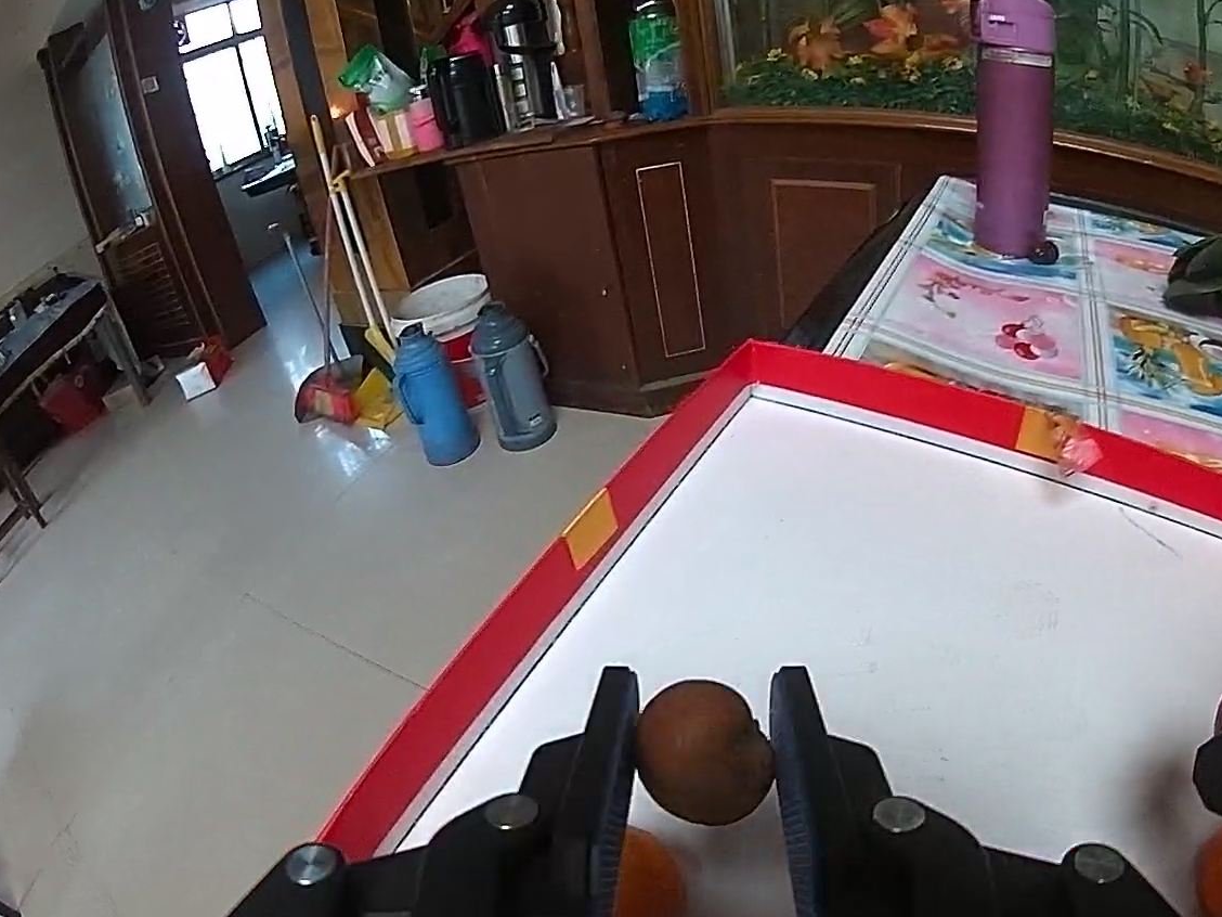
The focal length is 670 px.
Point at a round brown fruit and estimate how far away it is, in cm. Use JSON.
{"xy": [703, 758], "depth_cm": 10.3}
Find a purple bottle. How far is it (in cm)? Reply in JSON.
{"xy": [1010, 20], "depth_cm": 33.7}
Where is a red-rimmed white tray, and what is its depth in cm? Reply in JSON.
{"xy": [1034, 641], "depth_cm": 19.7}
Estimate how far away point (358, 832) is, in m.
0.145
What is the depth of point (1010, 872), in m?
0.069
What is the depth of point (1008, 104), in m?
0.387
